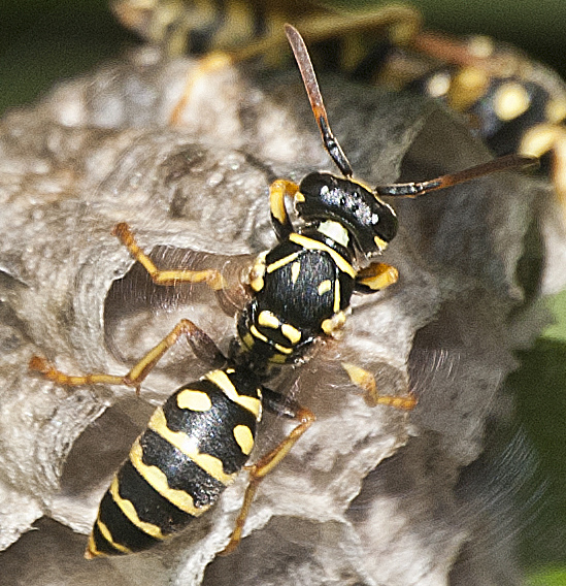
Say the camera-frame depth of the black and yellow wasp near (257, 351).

4.7 cm

